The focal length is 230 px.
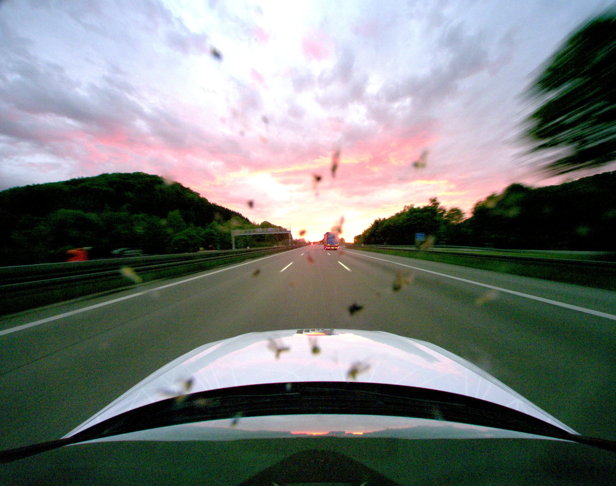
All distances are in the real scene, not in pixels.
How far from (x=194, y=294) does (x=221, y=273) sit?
5373mm

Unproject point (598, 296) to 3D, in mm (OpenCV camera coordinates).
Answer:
(7407, 1413, 5969)

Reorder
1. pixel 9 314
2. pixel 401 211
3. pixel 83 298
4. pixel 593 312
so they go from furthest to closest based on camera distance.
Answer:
pixel 401 211
pixel 83 298
pixel 9 314
pixel 593 312

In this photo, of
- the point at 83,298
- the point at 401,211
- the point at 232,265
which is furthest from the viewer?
the point at 401,211

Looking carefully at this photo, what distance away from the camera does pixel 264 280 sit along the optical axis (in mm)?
9606

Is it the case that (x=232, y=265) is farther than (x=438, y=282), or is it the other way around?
(x=232, y=265)

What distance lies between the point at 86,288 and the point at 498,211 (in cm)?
5564

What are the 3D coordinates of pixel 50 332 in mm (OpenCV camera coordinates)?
(-4751, 1629, 4186)

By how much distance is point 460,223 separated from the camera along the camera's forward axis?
1910 inches

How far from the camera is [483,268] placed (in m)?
12.1

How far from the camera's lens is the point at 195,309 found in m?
5.49

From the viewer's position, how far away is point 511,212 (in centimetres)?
4088

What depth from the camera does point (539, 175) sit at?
40.6ft

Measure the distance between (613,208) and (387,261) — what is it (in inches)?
443

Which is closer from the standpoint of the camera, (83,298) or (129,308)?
(129,308)

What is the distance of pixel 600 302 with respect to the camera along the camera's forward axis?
5.43m

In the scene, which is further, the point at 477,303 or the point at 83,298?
the point at 83,298

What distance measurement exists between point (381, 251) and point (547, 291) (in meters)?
26.0

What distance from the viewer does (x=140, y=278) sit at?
35.1ft

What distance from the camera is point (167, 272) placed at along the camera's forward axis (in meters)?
12.5

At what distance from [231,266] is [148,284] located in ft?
24.0

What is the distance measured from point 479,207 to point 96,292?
57243mm

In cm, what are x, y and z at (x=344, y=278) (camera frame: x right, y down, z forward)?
(140, 156, 991)
